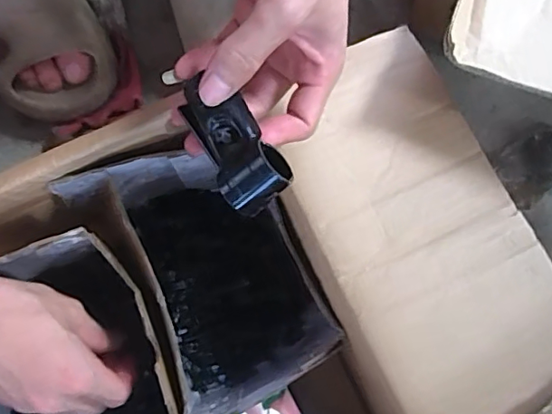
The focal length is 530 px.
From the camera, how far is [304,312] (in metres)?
0.457

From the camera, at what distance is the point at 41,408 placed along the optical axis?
0.338 metres

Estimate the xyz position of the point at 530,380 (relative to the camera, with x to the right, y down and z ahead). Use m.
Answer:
(0.156, 0.107, 0.326)

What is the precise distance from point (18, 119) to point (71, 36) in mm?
102

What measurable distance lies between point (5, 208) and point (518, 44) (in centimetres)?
36.2

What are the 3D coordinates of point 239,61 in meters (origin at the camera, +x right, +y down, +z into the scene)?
(-0.019, -0.075, 0.278)

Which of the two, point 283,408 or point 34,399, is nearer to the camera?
point 34,399

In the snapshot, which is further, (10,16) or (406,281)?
(10,16)

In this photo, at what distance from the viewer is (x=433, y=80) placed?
1.282 ft

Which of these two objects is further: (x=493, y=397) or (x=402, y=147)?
(x=402, y=147)

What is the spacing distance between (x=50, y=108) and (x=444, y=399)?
0.396 m

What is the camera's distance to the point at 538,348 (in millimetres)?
335

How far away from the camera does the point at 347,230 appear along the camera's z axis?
34.9 centimetres

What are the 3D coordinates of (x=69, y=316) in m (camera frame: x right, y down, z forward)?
(-0.144, 0.076, 0.363)

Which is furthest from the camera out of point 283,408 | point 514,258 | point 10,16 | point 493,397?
point 10,16

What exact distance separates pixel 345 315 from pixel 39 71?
0.343 metres

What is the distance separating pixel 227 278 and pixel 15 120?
26.4 cm

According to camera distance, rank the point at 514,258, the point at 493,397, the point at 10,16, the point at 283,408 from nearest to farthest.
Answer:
the point at 493,397
the point at 514,258
the point at 283,408
the point at 10,16

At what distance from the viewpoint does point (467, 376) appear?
32.6 centimetres

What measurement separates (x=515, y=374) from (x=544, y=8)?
241 millimetres

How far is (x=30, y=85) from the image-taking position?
0.478m

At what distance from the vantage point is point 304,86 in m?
0.319

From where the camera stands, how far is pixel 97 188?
1.319ft
